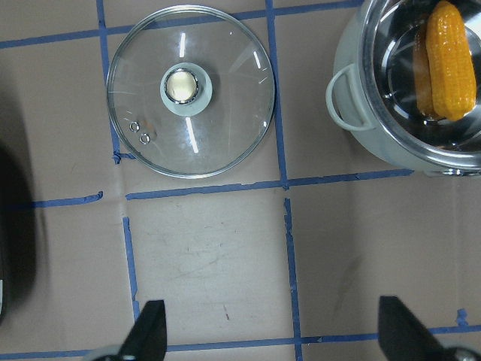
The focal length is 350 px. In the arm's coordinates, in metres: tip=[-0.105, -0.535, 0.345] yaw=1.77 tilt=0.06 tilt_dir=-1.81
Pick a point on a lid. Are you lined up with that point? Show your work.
Lid: at (225, 128)
Spot straight below the gripper: (264, 201)
Error right in the picture: about -0.056 m
Error up in the picture: about 0.107 m
Picture right, in the arm's axes = (cos(yaw), sin(yaw)) = (cos(1.77), sin(1.77)) = (-0.198, 0.980)
Picture up, in the arm's axes = (-sin(yaw), cos(yaw)) = (-0.980, -0.198)
Move = error right * picture right + error up * picture up = -0.056 * (-0.198, 0.980) + 0.107 * (-0.980, -0.198) = (-0.094, -0.076) m
New position = tip + move = (-0.105, -0.535) + (-0.094, -0.076) = (-0.199, -0.611) m
Distance to move = sqrt((-0.094)^2 + (-0.076)^2) = 0.121 m
Lined up (within 0.02 m)? 0.121 >= 0.02, so no
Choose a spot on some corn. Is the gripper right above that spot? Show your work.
Corn: at (450, 60)
Spot straight below the gripper: (264, 201)
Error right in the picture: about 0.211 m
Error up in the picture: about 0.175 m
Picture right, in the arm's axes = (cos(yaw), sin(yaw)) = (cos(1.77), sin(1.77)) = (-0.198, 0.980)
Picture up, in the arm's axes = (-sin(yaw), cos(yaw)) = (-0.980, -0.198)
Move = error right * picture right + error up * picture up = 0.211 * (-0.198, 0.980) + 0.175 * (-0.980, -0.198) = (-0.213, 0.172) m
New position = tip + move = (-0.105, -0.535) + (-0.213, 0.172) = (-0.318, -0.363) m
Distance to move = sqrt((-0.213)^2 + 0.172^2) = 0.274 m
Lined up (within 0.02 m)? 0.274 >= 0.02, so no
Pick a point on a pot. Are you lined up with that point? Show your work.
Pot: at (354, 113)
Spot straight below the gripper: (264, 201)
Error right in the picture: about 0.099 m
Error up in the picture: about 0.114 m
Picture right, in the arm's axes = (cos(yaw), sin(yaw)) = (cos(1.77), sin(1.77)) = (-0.198, 0.980)
Picture up, in the arm's axes = (-sin(yaw), cos(yaw)) = (-0.980, -0.198)
Move = error right * picture right + error up * picture up = 0.099 * (-0.198, 0.980) + 0.114 * (-0.980, -0.198) = (-0.131, 0.074) m
New position = tip + move = (-0.105, -0.535) + (-0.131, 0.074) = (-0.236, -0.461) m
Distance to move = sqrt((-0.131)^2 + 0.074^2) = 0.150 m
Lined up (within 0.02 m)? 0.150 >= 0.02, so no
